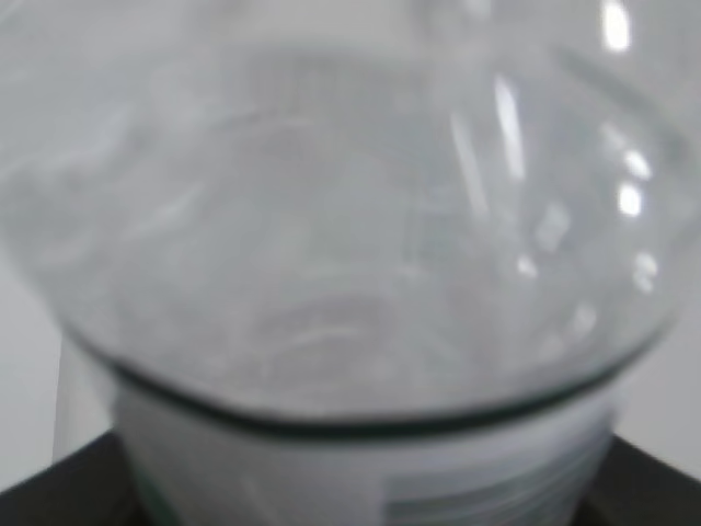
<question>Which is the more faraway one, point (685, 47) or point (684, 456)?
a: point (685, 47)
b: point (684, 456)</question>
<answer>a: point (685, 47)</answer>
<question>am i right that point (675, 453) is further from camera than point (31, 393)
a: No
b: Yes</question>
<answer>a: No</answer>
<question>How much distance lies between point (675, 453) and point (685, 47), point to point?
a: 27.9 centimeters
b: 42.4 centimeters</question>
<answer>a: 27.9 centimeters</answer>
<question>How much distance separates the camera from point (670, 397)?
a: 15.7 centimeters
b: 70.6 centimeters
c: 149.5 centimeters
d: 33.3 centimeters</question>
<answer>d: 33.3 centimeters</answer>
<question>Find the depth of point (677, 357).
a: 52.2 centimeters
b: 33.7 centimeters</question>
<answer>b: 33.7 centimeters</answer>
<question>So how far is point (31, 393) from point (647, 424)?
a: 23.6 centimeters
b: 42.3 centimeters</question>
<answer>b: 42.3 centimeters</answer>
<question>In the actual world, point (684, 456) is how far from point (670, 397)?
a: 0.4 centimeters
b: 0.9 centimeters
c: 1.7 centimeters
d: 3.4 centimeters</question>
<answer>d: 3.4 centimeters</answer>
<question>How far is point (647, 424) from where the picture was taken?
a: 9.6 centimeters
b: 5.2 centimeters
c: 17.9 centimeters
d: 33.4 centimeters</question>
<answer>d: 33.4 centimeters</answer>
